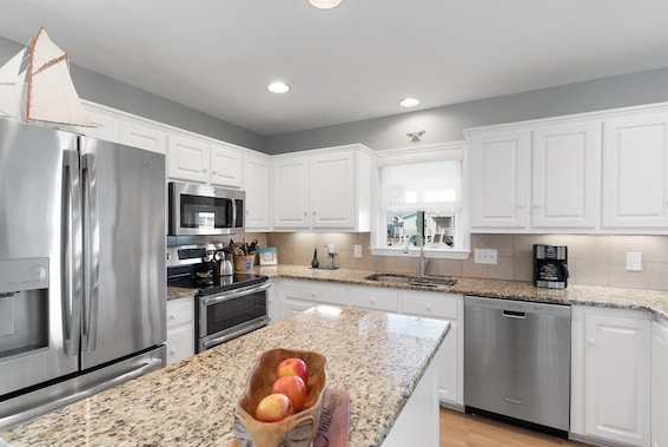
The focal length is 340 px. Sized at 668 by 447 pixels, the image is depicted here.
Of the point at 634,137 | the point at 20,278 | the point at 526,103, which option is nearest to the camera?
the point at 20,278

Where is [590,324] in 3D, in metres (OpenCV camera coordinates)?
(1.63, 0.65, 2.23)

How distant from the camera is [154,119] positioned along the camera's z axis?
9.79 feet

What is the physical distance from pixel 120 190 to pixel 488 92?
287 cm

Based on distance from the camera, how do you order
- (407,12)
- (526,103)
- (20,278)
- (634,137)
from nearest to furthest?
(20,278) < (407,12) < (634,137) < (526,103)

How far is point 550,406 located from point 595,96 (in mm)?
2314

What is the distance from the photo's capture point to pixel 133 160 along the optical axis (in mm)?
1843

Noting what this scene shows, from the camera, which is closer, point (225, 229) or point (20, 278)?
point (20, 278)

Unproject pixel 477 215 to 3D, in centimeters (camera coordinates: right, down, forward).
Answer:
(117, -6, 285)

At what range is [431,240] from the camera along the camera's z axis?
3434 mm

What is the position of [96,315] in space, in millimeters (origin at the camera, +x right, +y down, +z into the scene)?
(-1156, 447, 1617)

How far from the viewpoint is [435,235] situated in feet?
11.3

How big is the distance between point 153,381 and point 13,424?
2.93 feet

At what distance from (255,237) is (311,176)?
3.53 feet

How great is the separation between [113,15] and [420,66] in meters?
1.93

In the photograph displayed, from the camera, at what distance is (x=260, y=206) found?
373 centimetres

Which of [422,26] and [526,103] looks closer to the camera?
[422,26]

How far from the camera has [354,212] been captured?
11.1ft

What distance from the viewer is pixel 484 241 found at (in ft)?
10.2

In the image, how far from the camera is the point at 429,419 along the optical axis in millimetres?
1438

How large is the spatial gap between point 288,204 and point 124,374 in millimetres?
2310

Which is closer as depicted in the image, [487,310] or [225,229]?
[487,310]

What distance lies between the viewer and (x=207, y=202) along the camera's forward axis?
9.65 ft
